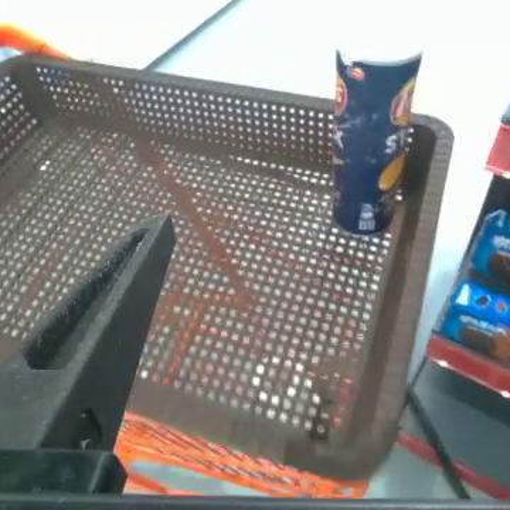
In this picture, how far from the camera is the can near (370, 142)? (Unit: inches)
It's about 14.9 inches away.
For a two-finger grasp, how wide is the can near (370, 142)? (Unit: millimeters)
Maybe 64 millimeters.
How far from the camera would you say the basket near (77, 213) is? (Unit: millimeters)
Around 515 millimeters.
